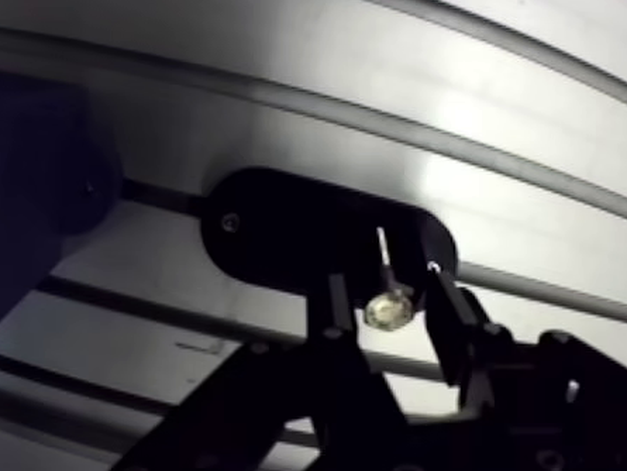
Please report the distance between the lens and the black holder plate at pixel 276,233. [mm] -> 205 mm
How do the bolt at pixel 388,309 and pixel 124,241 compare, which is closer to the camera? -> the bolt at pixel 388,309
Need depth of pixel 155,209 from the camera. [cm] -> 21.0 cm
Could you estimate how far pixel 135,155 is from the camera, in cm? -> 20.2 cm
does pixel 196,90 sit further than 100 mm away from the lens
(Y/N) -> Y
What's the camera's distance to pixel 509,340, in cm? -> 13.4 cm
